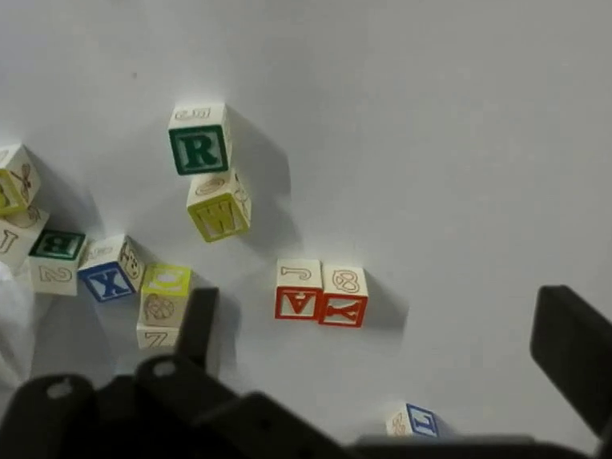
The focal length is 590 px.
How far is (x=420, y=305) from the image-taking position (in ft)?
1.433

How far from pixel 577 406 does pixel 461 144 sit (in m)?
0.240

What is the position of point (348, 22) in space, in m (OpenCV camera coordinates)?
(0.022, -0.110, 0.315)

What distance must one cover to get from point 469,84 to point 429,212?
88 millimetres

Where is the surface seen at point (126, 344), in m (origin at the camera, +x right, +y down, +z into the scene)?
(-0.139, 0.089, 0.446)

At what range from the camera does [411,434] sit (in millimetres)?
497

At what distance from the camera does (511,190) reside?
38.1 cm

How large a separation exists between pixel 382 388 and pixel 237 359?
12.4 centimetres

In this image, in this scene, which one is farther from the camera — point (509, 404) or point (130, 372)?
point (509, 404)

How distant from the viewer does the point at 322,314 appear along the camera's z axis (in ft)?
1.304

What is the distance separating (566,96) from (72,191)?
0.988ft

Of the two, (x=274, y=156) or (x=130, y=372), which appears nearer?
(x=274, y=156)

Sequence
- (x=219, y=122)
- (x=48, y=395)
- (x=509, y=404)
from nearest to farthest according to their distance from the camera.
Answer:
(x=48, y=395), (x=219, y=122), (x=509, y=404)

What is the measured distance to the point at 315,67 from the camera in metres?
0.329

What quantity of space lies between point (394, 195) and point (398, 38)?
10.0cm

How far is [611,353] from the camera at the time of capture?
130 millimetres

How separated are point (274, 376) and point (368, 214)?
0.559 ft

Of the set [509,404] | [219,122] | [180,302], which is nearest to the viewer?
[219,122]

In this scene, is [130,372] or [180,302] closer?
[180,302]

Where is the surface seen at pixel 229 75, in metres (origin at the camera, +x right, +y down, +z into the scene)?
(-0.043, -0.086, 0.328)

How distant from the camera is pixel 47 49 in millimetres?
314

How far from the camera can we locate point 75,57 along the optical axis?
31.7 cm

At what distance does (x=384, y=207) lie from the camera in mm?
385
